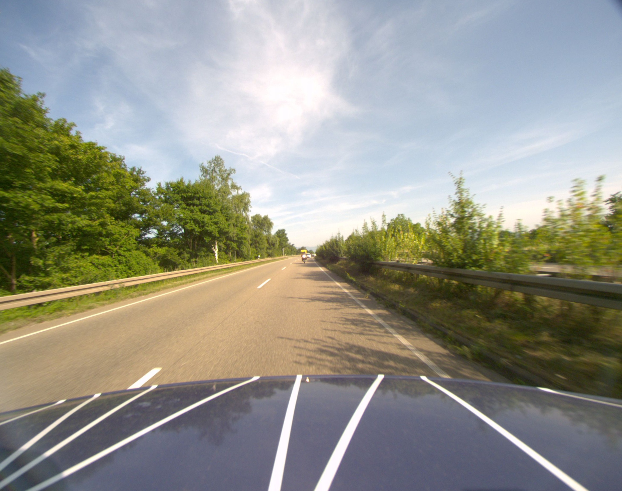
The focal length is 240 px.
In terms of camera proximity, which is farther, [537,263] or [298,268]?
[298,268]

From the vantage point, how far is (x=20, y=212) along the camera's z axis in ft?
21.2

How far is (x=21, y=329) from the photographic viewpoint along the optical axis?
5258 millimetres

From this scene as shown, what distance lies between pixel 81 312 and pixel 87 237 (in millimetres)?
8456

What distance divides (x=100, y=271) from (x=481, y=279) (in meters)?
16.5

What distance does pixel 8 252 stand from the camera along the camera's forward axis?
339 inches

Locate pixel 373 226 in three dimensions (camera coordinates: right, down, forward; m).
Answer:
(3.01, -0.89, 11.98)

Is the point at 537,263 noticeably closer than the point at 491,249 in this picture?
Yes

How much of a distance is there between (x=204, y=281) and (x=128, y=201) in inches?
280

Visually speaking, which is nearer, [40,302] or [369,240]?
[40,302]

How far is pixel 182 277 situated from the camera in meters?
13.4

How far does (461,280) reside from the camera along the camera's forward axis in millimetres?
5413

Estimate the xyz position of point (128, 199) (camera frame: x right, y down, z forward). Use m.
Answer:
(-11.85, -2.92, 15.10)

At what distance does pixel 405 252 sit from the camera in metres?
9.08

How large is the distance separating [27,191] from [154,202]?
39.8 feet

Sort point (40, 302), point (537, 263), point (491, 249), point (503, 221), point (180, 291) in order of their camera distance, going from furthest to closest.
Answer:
point (180, 291)
point (40, 302)
point (503, 221)
point (491, 249)
point (537, 263)

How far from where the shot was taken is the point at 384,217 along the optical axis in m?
12.2

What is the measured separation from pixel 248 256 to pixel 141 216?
23.8 meters

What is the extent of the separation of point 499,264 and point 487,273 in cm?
27

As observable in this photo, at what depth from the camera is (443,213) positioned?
23.0ft

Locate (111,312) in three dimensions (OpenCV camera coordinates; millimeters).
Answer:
(-6279, 2092, 7173)

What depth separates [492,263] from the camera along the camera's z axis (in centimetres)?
539

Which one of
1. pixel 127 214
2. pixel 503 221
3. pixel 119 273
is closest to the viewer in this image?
pixel 503 221
